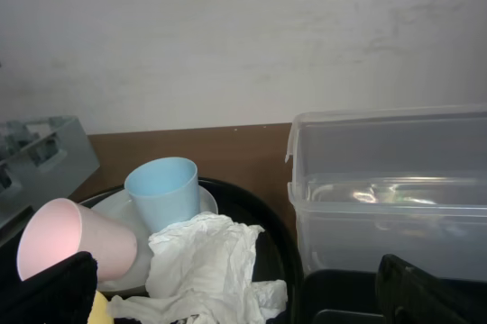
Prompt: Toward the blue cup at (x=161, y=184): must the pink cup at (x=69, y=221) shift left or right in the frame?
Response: right

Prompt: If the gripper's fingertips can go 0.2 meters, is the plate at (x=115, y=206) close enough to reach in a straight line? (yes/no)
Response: no

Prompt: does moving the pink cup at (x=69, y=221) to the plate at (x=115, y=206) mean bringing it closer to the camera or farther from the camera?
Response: farther

